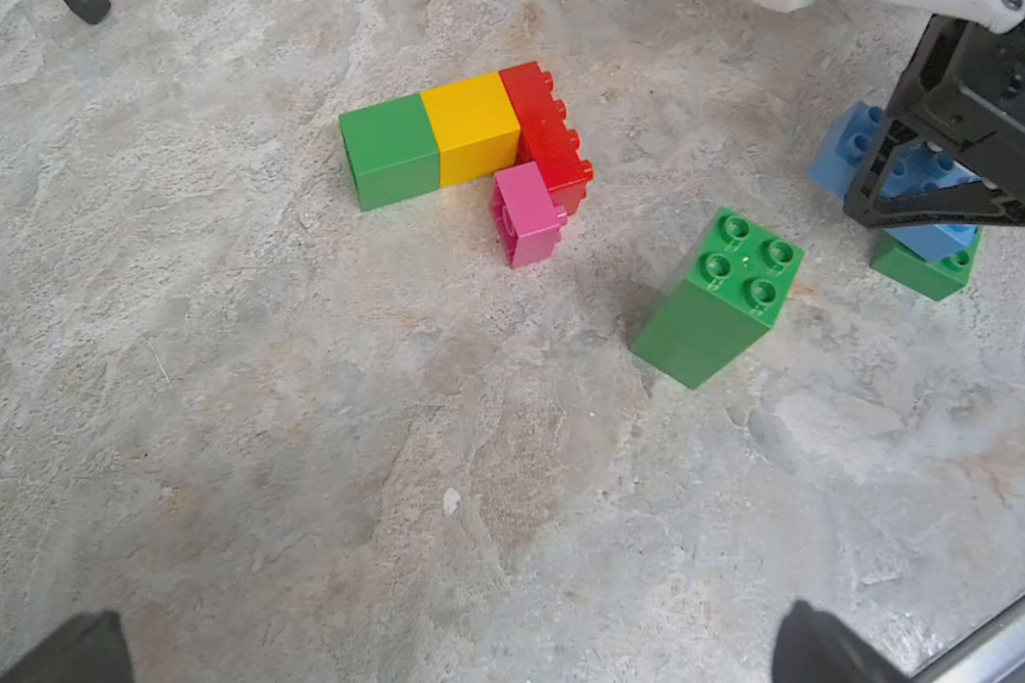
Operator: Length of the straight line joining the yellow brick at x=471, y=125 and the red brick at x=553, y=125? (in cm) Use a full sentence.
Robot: The distance from the yellow brick at x=471, y=125 to the red brick at x=553, y=125 is 3.6 centimeters.
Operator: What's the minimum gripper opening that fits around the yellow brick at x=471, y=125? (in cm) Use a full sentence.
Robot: The yellow brick at x=471, y=125 is approximately 3.7 centimeters in width.
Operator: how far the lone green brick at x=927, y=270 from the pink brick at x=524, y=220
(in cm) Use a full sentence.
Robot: Between the lone green brick at x=927, y=270 and the pink brick at x=524, y=220, the distance is 17.0 centimeters.
